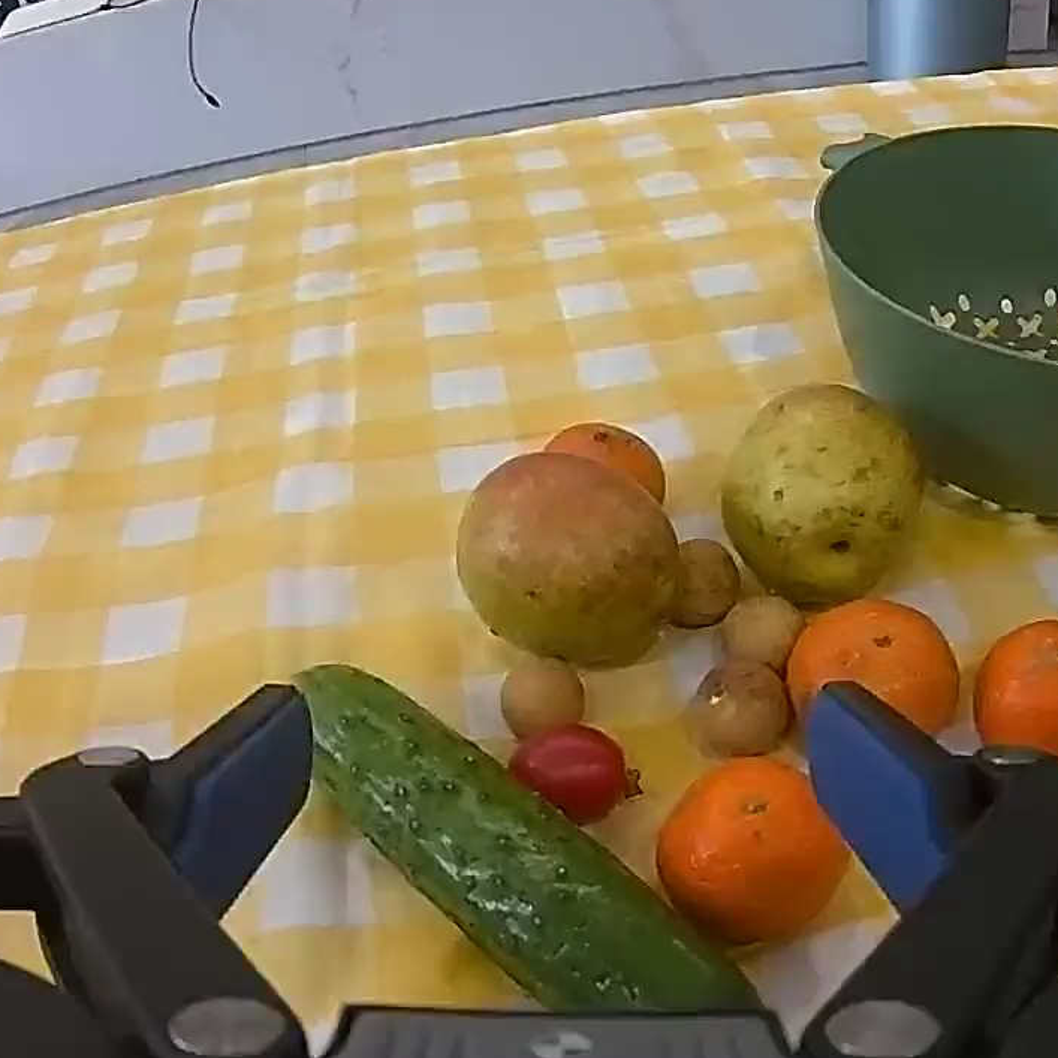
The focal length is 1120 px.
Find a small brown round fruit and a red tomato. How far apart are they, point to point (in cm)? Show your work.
Small brown round fruit: at (741, 711), depth ≈ 28.8 cm
Red tomato: at (573, 765), depth ≈ 27.7 cm
Difference across the image ≈ 4.6 cm
Depth difference = 28.8 − 27.7 = 1.1 cm
Straight-line distance = √(difference across the image² + depth difference²) = √(4.6² + 1.1²) = 4.7 cm
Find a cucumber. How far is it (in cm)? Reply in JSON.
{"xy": [482, 847], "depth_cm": 24.2}
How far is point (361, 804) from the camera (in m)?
0.264
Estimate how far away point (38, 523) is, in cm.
40.9
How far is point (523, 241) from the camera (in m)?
0.555
